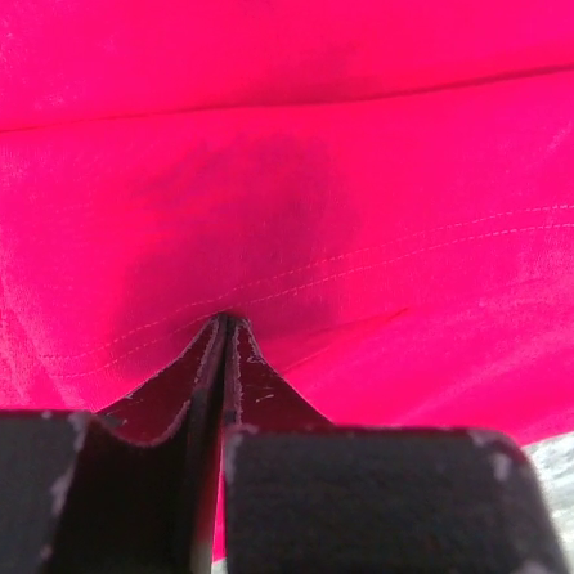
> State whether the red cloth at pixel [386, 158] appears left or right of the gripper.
Right, as far as I can tell.
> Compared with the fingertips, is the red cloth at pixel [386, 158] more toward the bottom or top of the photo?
The red cloth at pixel [386, 158] is closer to the top edge than the fingertips.
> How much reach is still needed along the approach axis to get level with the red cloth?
23 mm forward.
